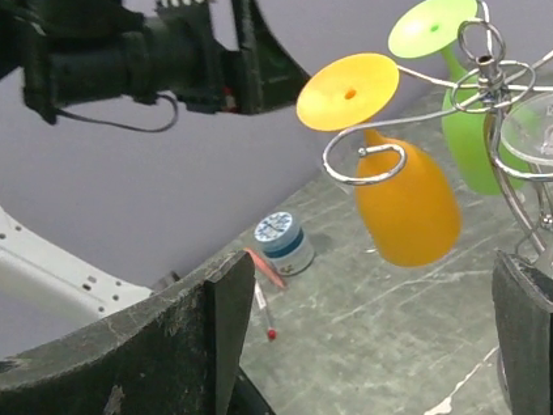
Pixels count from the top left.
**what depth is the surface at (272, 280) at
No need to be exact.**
approx. 83 cm

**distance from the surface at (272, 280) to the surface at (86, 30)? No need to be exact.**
approx. 50 cm

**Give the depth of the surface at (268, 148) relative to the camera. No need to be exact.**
approx. 97 cm

